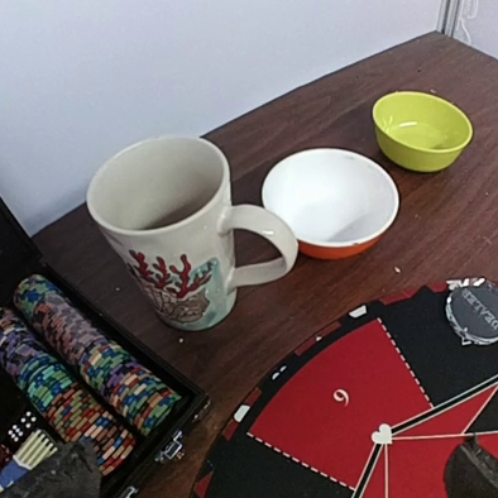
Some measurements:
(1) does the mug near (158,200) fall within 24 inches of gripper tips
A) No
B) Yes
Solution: B)
